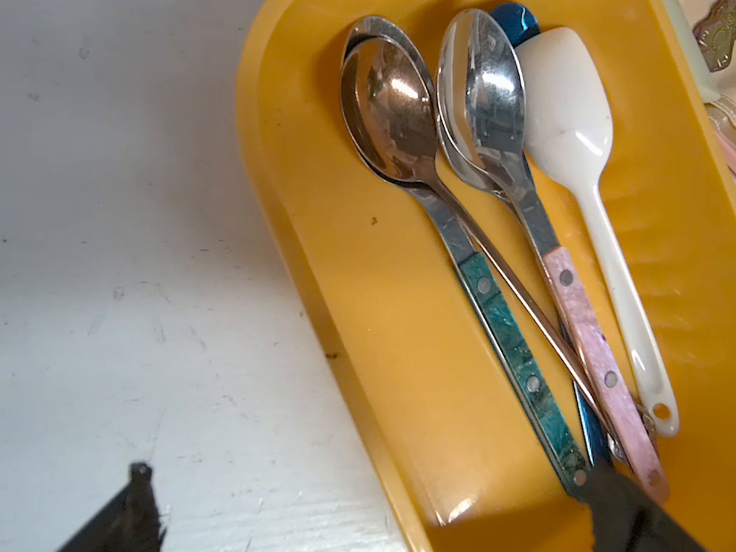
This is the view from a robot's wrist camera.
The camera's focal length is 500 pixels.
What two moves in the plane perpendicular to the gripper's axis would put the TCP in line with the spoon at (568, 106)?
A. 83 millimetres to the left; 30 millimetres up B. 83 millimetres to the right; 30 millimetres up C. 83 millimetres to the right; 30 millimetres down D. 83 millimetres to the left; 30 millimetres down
B. 83 millimetres to the right; 30 millimetres up
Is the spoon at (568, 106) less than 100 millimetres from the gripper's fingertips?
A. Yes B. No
B. No
